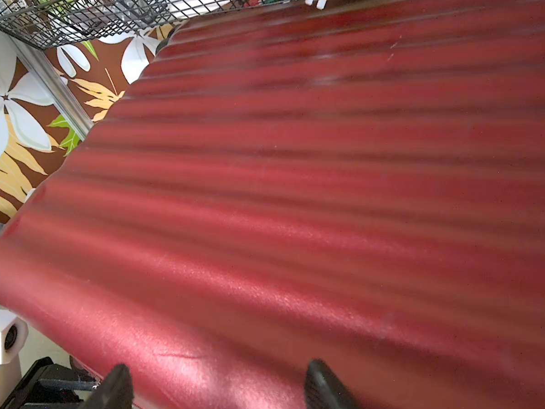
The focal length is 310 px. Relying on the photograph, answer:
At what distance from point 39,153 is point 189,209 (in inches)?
28.69

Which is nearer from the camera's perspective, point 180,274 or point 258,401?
point 258,401

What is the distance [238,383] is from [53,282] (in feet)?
0.396

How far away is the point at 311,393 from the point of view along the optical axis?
0.311 ft

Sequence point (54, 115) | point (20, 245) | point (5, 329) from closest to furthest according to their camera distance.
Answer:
point (20, 245) → point (5, 329) → point (54, 115)

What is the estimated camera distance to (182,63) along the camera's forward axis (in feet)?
0.820

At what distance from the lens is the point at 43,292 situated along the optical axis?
0.510 feet

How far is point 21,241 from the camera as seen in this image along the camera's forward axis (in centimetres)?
18.1

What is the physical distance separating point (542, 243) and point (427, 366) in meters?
0.054

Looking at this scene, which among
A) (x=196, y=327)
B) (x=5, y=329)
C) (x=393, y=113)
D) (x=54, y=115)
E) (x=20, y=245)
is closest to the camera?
(x=196, y=327)

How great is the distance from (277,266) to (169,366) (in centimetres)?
6.1

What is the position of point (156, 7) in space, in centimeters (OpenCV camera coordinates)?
(-11.0, -17.2, 27.4)

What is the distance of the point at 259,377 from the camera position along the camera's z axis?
0.372 ft

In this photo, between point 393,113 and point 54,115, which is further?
point 54,115

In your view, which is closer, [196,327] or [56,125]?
[196,327]

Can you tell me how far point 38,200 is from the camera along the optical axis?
19.8 centimetres

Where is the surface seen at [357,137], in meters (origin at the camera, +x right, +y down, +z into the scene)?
(0.038, -0.030, 0.155)

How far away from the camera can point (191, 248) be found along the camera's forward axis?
0.147m

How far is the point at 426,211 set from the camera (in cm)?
13.0

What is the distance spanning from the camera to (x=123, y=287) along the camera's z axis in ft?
0.471

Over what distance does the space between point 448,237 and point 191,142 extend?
0.137 meters

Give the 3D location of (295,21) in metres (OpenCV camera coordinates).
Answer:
(0.014, -0.124, 0.230)

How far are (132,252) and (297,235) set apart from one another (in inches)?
3.40
